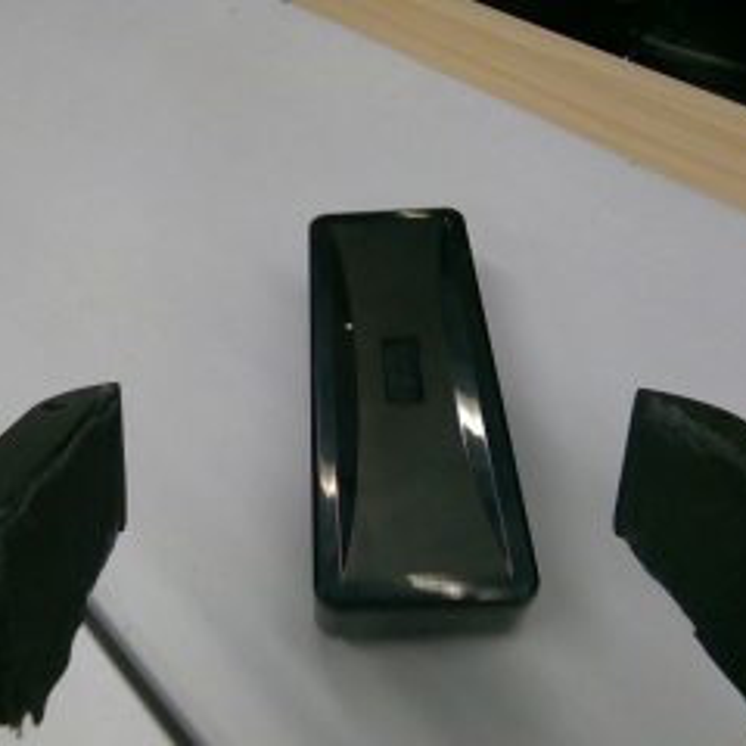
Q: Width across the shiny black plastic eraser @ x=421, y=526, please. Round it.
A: approximately 5 centimeters
